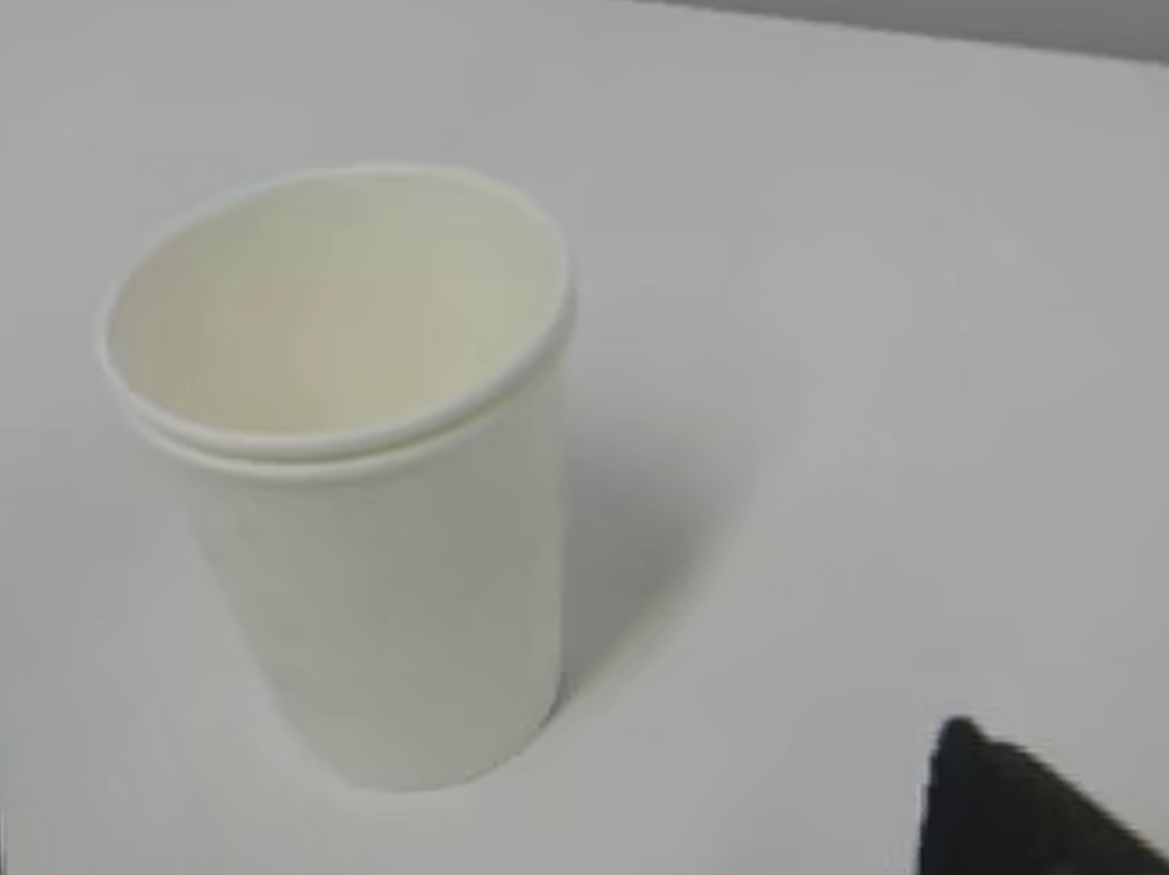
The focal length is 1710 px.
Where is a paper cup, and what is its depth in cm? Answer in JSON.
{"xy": [337, 348], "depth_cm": 30.3}
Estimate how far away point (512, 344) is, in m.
0.280
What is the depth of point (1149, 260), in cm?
39.7
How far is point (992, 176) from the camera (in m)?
0.432
